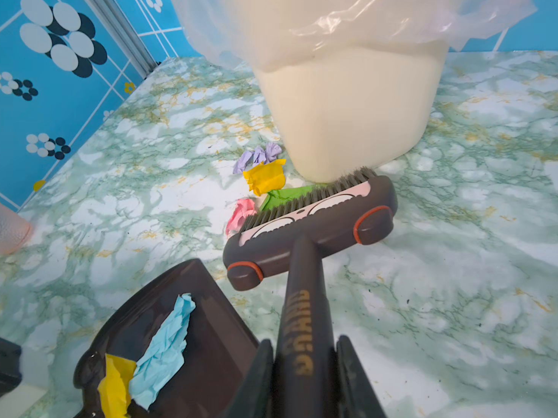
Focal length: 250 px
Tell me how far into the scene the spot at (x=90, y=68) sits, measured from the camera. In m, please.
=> 0.632 meters.
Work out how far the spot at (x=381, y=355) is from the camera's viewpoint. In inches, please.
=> 8.6 inches.
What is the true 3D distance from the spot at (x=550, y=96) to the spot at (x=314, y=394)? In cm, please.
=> 44.5 centimeters.
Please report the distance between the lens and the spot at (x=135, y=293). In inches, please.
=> 12.4 inches.
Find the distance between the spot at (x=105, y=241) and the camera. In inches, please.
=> 15.7 inches.
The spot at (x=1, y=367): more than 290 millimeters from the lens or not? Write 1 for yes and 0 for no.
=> 0
